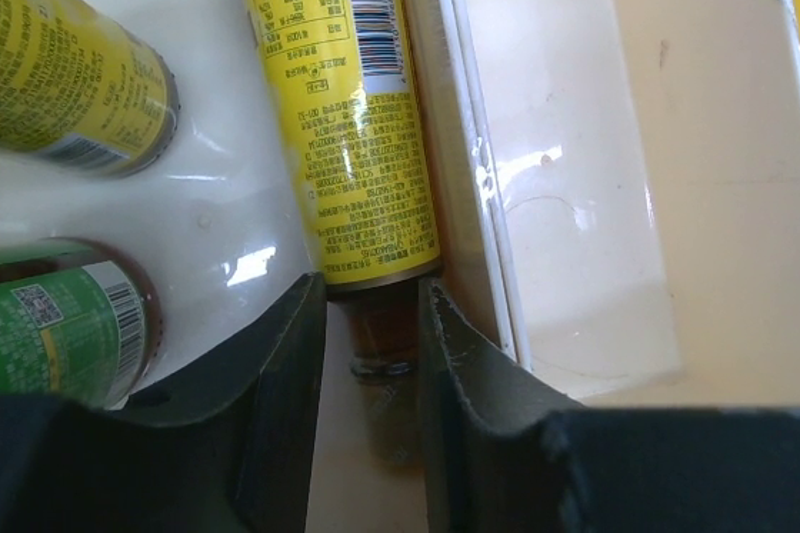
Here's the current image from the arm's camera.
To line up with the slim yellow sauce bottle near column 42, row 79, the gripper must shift left.
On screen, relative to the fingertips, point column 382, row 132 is higher.
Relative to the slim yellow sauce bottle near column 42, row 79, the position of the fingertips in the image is lower.
